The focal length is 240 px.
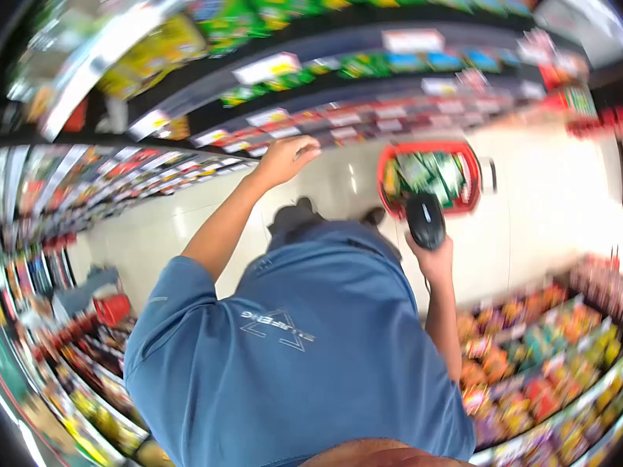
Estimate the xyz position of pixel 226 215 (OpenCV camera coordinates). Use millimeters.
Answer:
(-148, -31, 398)

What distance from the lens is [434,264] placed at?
374 mm

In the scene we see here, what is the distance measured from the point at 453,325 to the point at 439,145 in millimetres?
768

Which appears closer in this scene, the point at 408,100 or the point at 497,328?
the point at 408,100

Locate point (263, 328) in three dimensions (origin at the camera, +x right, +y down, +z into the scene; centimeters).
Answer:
(-4.5, 8.9, 20.9)

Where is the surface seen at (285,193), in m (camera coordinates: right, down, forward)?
(-0.144, -0.220, 1.317)

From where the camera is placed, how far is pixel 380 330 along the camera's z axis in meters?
0.256

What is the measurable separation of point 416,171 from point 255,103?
0.680m

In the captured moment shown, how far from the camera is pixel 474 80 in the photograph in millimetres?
407

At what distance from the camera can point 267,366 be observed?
0.574ft

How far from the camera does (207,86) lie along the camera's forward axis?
35.4 centimetres

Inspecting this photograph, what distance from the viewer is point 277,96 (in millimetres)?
565

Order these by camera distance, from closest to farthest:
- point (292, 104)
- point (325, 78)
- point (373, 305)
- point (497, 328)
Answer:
point (373, 305) < point (325, 78) < point (292, 104) < point (497, 328)

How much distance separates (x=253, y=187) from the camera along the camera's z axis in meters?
0.417

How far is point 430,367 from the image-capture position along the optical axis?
0.225 m

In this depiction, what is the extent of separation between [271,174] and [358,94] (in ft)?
1.366

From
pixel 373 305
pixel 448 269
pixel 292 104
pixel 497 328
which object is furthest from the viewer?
pixel 497 328

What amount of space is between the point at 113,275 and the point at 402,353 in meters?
2.510

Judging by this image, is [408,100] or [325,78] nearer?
[325,78]

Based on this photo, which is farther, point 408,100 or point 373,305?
point 408,100

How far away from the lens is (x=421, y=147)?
2.881ft

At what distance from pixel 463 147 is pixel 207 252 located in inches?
40.31

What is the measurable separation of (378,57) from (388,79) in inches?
4.55
